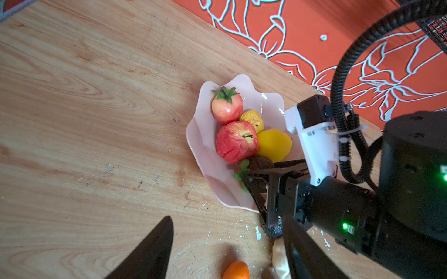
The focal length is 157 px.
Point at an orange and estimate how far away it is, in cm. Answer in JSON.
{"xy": [236, 270], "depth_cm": 21.5}
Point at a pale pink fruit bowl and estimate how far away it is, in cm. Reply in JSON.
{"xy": [205, 135], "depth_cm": 27.4}
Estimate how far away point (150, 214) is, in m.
0.224
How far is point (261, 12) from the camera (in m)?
0.438
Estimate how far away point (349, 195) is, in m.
0.153
